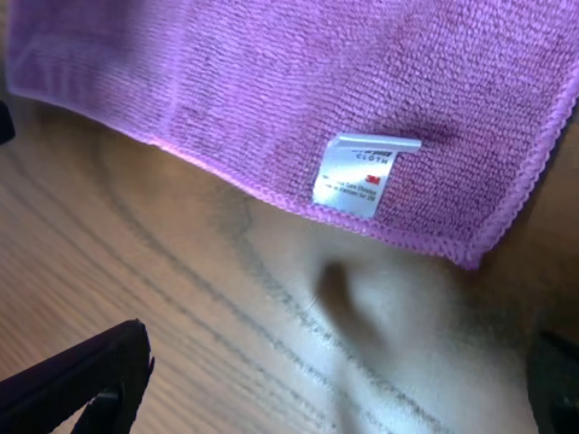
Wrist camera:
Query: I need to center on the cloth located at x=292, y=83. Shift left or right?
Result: Left.
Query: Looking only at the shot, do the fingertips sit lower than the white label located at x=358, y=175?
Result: Yes.
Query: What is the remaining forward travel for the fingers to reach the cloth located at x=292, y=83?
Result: 0.059 m.
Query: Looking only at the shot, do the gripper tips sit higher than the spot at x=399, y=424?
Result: Yes.
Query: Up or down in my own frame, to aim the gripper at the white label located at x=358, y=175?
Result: Up.
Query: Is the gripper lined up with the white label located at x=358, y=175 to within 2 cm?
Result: No.
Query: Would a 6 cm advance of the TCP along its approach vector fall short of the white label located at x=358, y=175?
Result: No.
